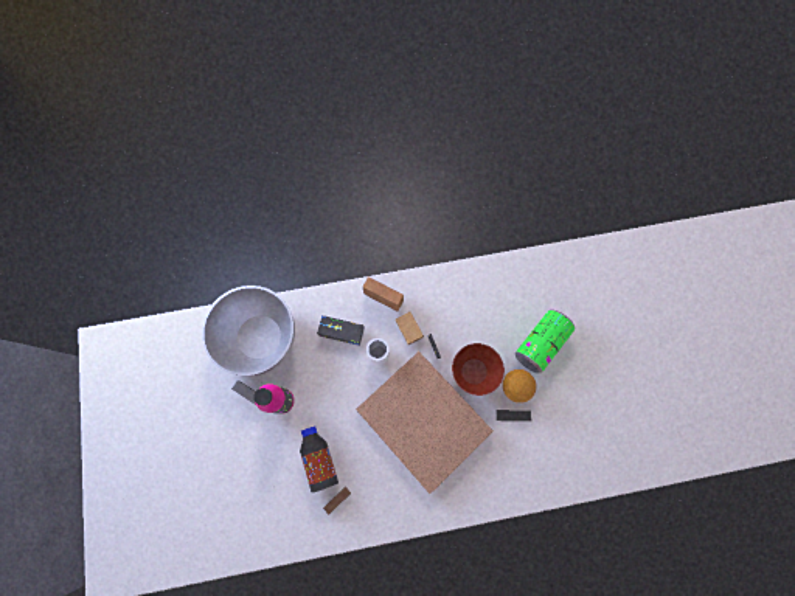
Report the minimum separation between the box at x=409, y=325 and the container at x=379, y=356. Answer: 42 mm
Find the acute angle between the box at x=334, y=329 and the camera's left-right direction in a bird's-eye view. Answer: 13 deg
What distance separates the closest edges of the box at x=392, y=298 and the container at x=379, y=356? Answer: 78 mm
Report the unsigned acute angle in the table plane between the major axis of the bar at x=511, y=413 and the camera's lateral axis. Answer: 1 deg
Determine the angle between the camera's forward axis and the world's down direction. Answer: 15 deg
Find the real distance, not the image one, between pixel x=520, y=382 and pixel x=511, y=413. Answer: 84 mm
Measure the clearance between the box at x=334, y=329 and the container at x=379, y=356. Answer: 22 mm
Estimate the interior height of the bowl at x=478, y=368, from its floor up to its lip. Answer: 49 mm
